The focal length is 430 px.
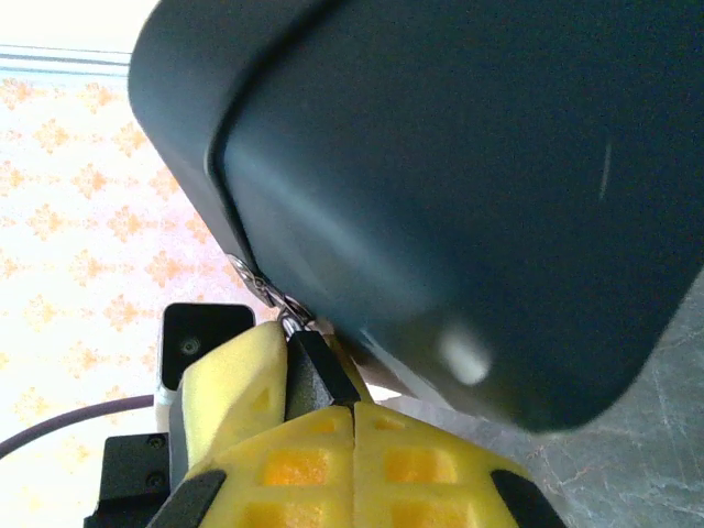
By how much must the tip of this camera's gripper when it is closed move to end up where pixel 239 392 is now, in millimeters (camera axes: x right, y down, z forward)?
(-29, -4, 10)

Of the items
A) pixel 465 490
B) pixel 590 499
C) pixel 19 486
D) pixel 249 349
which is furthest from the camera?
pixel 19 486

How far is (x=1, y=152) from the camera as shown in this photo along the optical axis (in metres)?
0.674

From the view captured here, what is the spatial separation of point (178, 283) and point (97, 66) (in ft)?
1.220

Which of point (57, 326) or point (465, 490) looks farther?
point (57, 326)

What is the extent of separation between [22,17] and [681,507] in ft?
2.763

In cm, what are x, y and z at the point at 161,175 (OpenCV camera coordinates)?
(-32.2, -14.0, 70.4)

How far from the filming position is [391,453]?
0.070 metres

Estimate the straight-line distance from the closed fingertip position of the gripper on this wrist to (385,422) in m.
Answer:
0.014

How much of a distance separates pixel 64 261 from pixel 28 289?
0.067m

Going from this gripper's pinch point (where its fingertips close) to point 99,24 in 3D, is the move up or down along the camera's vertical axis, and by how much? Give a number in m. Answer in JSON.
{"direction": "up", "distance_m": 0.377}

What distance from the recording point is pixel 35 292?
0.662 m

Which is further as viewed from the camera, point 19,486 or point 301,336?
point 19,486

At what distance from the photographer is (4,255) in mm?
661

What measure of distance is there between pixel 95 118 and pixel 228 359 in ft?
2.470

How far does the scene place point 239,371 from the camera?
107 mm

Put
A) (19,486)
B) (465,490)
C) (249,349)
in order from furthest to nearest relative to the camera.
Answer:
(19,486)
(249,349)
(465,490)

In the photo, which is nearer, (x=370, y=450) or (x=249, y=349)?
(x=370, y=450)

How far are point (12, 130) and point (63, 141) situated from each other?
0.076m

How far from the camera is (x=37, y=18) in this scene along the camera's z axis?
601mm

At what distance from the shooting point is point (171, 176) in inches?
27.81

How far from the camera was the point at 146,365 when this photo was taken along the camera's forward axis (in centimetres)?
67.2

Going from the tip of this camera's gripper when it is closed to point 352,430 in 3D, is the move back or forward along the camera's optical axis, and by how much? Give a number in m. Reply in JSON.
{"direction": "back", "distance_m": 0.017}

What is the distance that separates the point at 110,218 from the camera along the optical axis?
0.687 m

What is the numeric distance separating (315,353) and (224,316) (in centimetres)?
10.8

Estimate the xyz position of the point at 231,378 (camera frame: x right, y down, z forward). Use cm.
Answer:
(-3.1, 3.0, 10.7)

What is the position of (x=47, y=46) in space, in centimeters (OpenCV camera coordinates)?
(-48.1, -33.3, 66.4)
